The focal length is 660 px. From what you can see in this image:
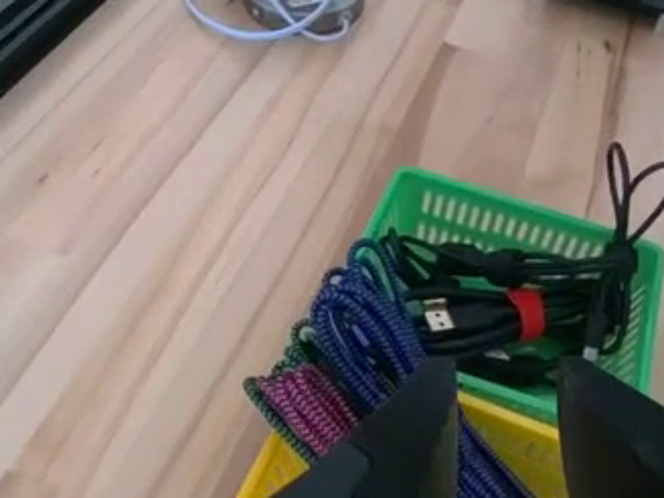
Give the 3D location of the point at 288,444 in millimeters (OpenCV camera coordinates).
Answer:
(-16, 76, 258)

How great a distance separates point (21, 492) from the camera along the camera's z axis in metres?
0.320

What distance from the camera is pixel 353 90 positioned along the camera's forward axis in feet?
1.572

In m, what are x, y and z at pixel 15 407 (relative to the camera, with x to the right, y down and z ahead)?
(-0.150, 0.077, 0.344)

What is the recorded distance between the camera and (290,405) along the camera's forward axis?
0.243 m

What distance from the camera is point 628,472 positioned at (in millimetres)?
70

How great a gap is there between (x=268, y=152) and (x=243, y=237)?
0.228ft

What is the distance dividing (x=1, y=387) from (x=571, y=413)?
12.92 inches

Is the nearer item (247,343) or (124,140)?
(247,343)

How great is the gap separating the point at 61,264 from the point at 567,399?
35.2cm

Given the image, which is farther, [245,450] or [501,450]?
[245,450]

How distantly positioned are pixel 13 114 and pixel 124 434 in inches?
9.47

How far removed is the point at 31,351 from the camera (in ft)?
1.191

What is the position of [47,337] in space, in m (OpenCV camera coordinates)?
(-0.144, 0.046, 0.367)

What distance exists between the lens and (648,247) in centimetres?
32.1

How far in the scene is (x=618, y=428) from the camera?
0.239ft

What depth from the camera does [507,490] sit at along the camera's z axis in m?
0.265

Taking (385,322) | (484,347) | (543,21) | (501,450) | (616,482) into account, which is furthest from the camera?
(543,21)

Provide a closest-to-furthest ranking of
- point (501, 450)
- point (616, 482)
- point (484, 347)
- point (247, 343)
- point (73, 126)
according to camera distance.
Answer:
point (616, 482)
point (501, 450)
point (484, 347)
point (247, 343)
point (73, 126)

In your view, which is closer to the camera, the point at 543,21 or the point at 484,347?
the point at 484,347

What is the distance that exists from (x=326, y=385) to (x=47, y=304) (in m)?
0.194

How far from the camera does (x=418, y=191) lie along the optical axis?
361mm

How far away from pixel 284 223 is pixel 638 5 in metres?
0.359
